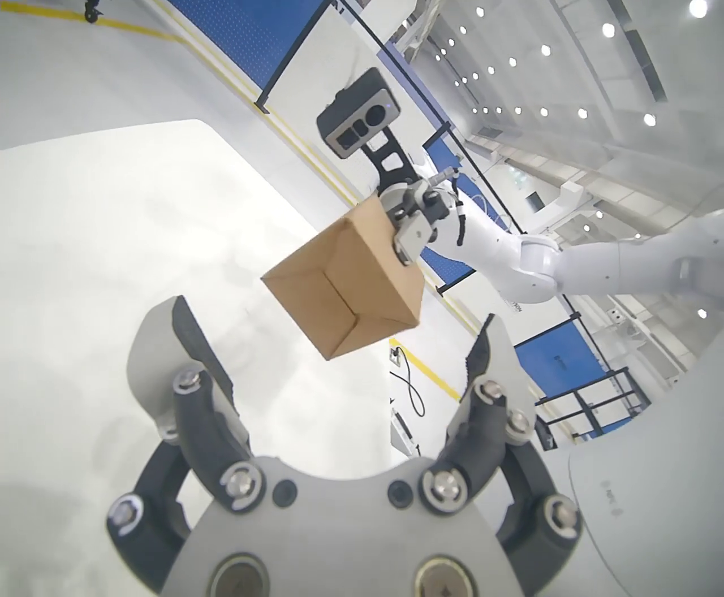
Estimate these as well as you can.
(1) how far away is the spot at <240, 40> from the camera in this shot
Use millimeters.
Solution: 2340 mm.
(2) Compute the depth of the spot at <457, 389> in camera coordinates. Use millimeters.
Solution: 2258 mm.
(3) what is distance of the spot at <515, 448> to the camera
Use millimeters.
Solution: 75 mm.
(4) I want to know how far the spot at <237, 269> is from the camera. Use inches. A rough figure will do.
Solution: 15 in.
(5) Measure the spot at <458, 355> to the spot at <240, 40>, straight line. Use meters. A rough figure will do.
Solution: 3.65 m.
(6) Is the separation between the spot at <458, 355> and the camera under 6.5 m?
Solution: Yes.
